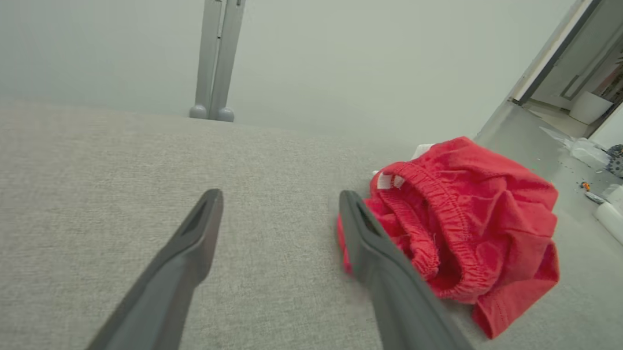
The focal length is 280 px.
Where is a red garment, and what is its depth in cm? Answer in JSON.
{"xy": [464, 205], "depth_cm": 20.0}
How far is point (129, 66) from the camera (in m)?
0.575
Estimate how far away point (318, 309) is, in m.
0.195
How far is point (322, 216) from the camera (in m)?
0.269
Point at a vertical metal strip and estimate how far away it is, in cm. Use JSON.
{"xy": [220, 113], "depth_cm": 70.3}
